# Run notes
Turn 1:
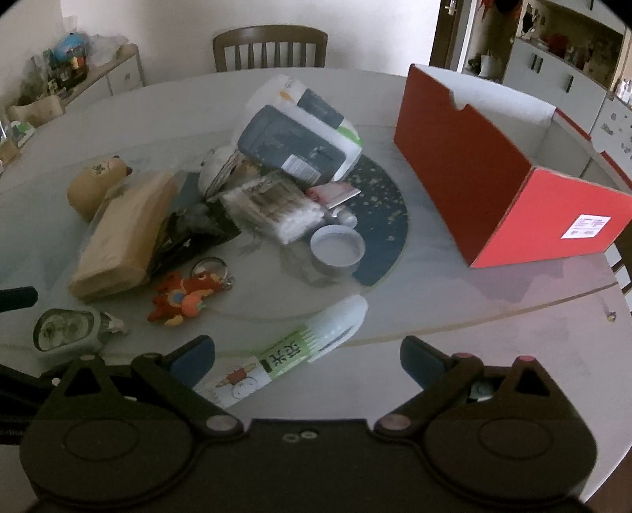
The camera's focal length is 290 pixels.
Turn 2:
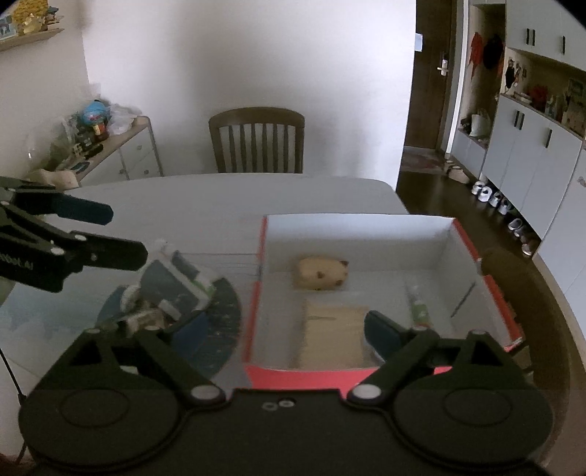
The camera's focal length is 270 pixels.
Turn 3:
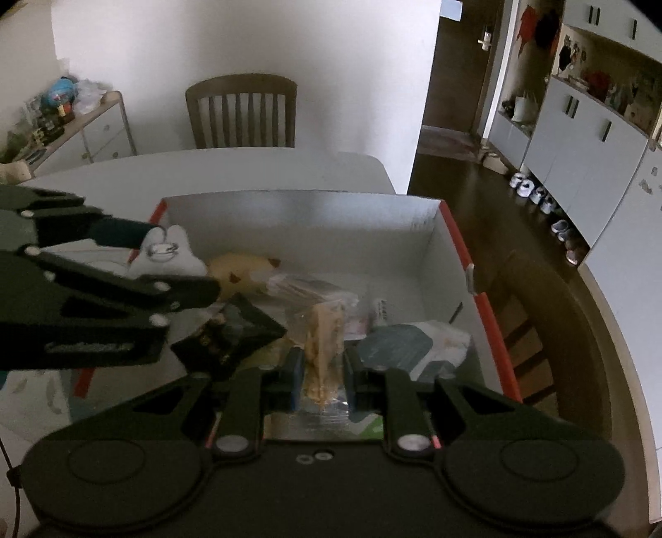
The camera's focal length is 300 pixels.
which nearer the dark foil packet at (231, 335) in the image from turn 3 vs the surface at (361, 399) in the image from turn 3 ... the surface at (361, 399) in the image from turn 3
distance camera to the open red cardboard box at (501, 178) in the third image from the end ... 6.6 inches
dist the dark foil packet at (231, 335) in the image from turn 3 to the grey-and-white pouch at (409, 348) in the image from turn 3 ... 5.3 inches
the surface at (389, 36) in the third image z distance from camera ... 32.9 inches
